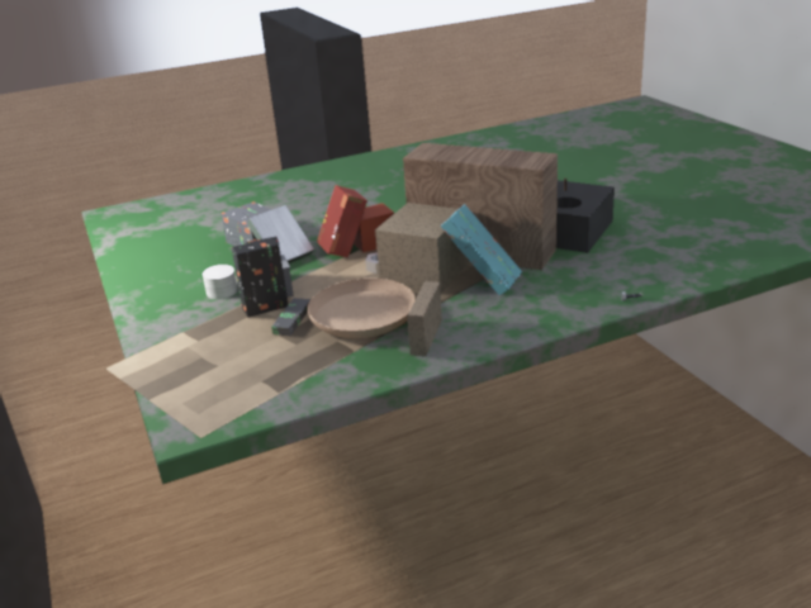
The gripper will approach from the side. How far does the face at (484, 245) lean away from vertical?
approx. 42 deg
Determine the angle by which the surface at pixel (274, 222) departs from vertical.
approx. 49 deg
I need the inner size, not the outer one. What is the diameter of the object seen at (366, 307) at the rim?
approx. 5.3 inches
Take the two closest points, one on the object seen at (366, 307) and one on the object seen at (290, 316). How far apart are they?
approx. 0.3 inches
